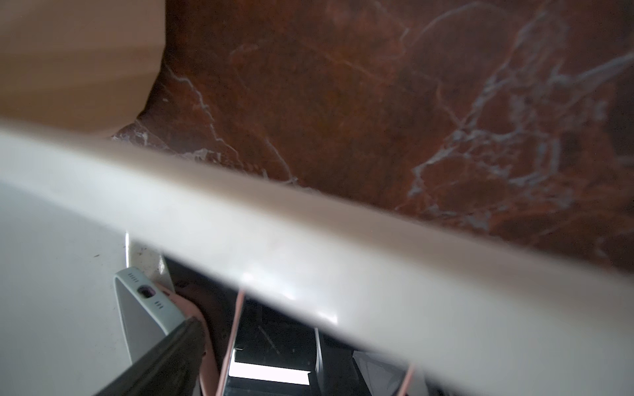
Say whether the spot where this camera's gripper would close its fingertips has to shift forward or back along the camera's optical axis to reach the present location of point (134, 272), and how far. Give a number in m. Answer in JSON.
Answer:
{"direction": "forward", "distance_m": 0.037}

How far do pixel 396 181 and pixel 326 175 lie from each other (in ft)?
0.096

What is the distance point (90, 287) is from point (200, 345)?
97 mm

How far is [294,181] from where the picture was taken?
10.5 cm

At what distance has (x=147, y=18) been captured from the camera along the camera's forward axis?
0.098m

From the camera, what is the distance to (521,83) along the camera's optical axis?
68 millimetres

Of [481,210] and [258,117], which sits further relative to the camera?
[258,117]

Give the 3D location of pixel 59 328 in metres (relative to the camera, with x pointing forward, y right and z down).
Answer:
(0.129, -0.145, 0.070)

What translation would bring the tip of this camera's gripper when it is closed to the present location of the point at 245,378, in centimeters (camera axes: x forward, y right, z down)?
(-0.4, -2.7, 1.8)

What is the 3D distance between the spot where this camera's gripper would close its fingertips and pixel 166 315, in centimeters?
7.3

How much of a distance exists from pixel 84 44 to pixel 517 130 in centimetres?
15.3

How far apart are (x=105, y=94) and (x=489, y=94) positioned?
0.153m

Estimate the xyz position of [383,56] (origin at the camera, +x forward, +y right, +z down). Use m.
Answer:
(0.081, 0.027, -0.048)

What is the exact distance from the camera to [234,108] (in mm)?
109

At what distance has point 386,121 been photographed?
0.279ft

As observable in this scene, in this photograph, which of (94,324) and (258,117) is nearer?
(258,117)

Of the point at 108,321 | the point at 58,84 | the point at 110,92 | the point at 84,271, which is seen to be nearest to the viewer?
the point at 58,84

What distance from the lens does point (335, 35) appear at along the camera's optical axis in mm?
85

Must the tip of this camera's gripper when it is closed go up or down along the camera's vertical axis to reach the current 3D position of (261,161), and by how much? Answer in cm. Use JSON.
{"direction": "up", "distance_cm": 6.8}

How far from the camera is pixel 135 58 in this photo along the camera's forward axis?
0.334ft

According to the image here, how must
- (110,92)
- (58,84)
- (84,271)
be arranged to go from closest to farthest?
(58,84), (110,92), (84,271)

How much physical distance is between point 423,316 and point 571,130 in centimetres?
6.9

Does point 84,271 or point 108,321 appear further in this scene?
point 108,321

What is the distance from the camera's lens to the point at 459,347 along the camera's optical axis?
65 millimetres

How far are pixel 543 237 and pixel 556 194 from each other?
0.045ft

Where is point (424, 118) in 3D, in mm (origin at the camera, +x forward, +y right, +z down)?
(80, 41, -27)

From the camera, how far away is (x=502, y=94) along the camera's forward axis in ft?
0.232
